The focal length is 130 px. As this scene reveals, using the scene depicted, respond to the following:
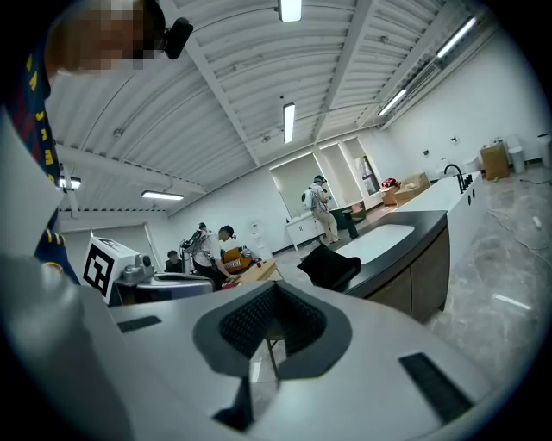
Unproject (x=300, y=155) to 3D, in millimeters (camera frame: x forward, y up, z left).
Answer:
(3977, 2032, -777)

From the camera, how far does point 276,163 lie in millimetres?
3973

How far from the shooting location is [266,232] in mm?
3952

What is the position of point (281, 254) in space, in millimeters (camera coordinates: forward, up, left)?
(3785, -1110, -143)

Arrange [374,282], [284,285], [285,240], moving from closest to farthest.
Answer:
[284,285] < [374,282] < [285,240]

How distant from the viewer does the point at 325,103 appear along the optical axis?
7.226 ft

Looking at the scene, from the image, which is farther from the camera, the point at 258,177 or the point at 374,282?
the point at 258,177

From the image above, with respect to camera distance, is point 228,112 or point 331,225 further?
point 331,225

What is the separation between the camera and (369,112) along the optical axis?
2.75 m

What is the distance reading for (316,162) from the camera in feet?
13.11

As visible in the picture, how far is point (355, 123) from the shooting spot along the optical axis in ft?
11.55

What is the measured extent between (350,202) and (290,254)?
2631 millimetres

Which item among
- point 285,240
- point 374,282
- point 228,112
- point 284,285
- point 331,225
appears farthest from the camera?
point 285,240

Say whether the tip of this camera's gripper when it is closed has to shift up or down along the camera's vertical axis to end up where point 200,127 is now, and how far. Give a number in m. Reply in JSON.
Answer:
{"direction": "up", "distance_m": 1.547}

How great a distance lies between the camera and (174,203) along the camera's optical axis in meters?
3.87

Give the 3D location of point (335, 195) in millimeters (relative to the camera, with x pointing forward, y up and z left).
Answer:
(3946, 723, -1907)

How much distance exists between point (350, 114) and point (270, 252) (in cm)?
490.9

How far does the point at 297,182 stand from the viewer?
401.7 cm

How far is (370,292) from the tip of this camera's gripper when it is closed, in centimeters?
47.3

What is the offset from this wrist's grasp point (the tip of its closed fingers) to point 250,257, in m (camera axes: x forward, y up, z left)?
(3.731, -1.165, 0.796)

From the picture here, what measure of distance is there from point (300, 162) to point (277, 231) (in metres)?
2.35

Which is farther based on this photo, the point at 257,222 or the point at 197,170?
the point at 257,222

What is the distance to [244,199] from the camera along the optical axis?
3975mm

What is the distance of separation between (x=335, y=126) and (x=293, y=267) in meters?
4.36

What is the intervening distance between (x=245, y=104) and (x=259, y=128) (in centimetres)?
75.7

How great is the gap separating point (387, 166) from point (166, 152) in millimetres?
6359

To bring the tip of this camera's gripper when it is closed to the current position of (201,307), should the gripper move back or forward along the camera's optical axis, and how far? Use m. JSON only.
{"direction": "back", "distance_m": 0.049}
